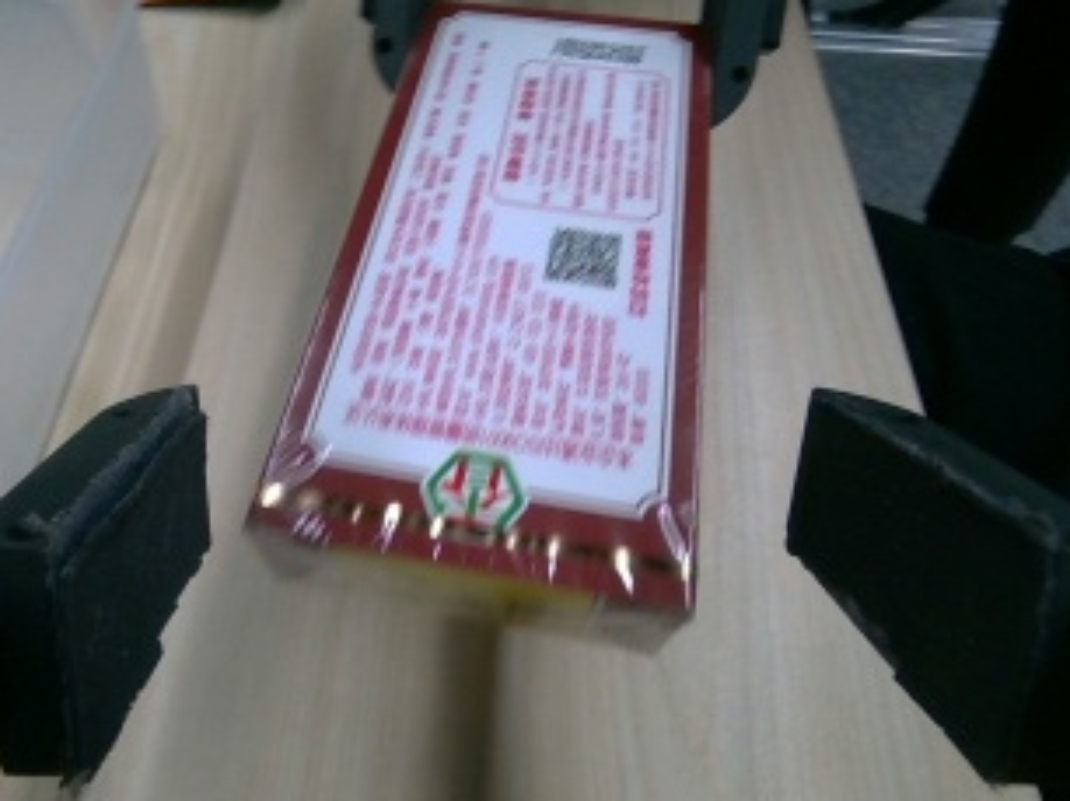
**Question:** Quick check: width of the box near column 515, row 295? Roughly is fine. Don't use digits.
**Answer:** sixty millimetres

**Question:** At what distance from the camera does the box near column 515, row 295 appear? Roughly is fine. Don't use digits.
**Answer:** one hundred twenty-five millimetres

